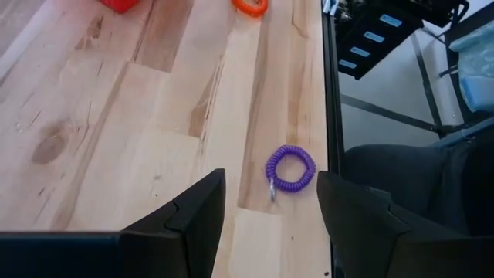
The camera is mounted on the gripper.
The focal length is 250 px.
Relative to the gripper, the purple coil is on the right.
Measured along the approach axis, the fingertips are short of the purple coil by 138 mm.
